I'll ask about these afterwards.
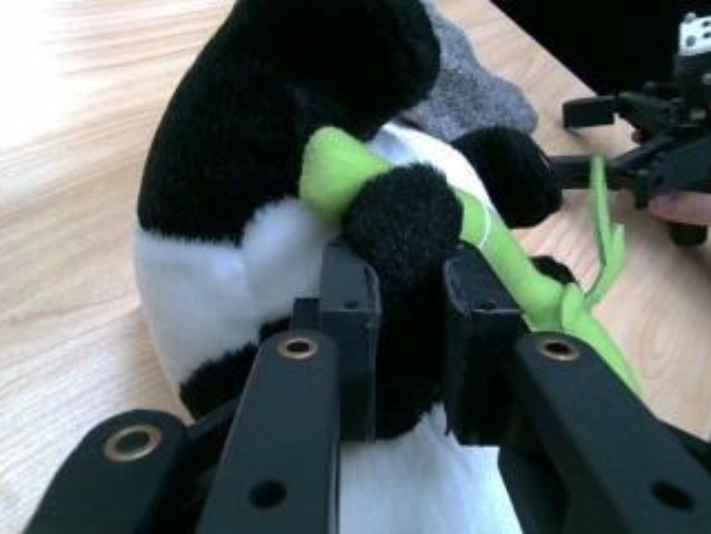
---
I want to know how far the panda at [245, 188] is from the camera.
0.107 m
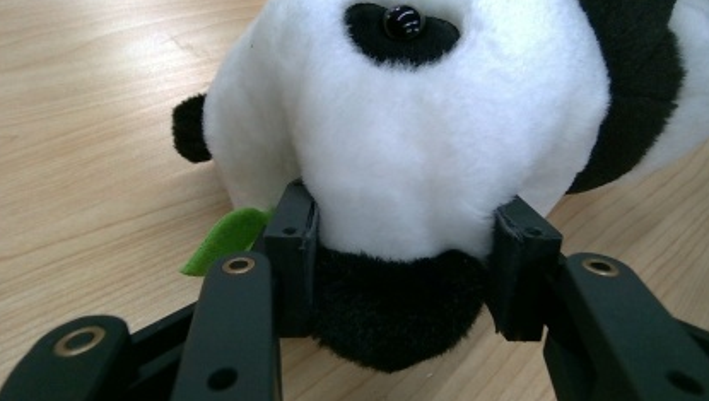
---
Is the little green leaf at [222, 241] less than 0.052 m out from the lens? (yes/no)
No
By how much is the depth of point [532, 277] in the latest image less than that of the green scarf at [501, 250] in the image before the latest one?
0.036 m
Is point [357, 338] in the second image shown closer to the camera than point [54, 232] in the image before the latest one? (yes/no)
Yes
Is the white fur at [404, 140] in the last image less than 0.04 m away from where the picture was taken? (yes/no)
No
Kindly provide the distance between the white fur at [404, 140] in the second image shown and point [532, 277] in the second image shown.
0.037 m
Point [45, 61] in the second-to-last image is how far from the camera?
0.247 m
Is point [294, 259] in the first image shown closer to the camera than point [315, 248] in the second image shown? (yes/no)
No
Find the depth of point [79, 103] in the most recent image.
0.187 m
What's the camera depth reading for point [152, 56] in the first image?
0.279 m
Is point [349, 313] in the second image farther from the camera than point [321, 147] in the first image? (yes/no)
No
